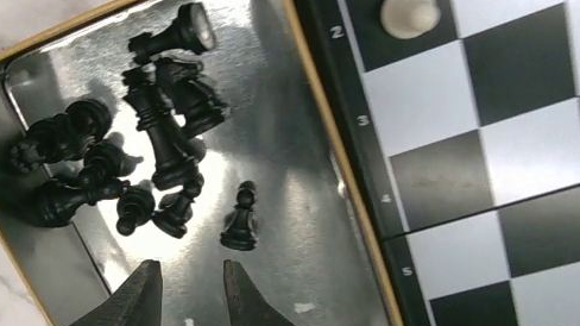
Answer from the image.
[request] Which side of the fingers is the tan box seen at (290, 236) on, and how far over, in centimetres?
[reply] Right: 3.9 cm.
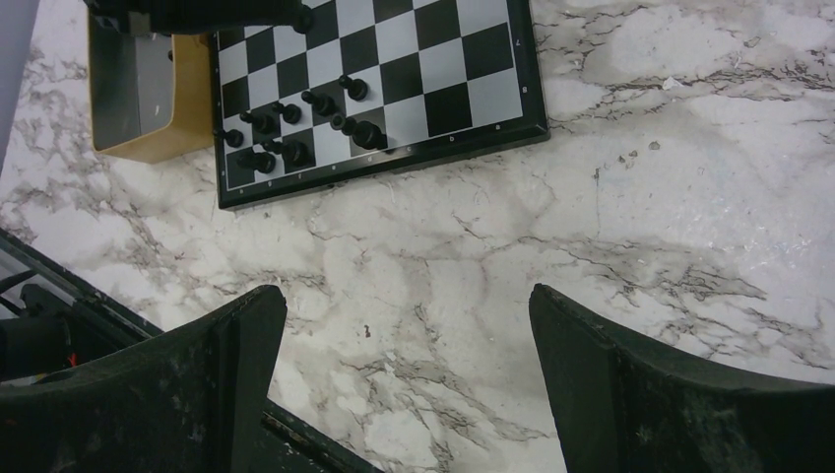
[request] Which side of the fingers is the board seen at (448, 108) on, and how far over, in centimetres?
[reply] Right: 2.5 cm.
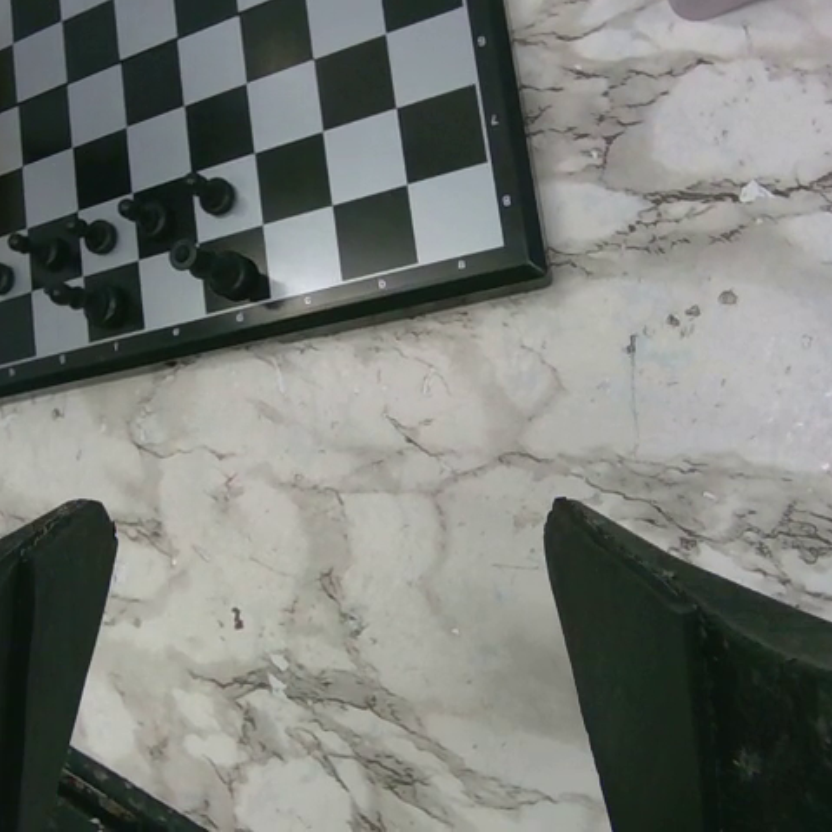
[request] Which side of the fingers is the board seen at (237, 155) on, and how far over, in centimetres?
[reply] Left: 4.3 cm.
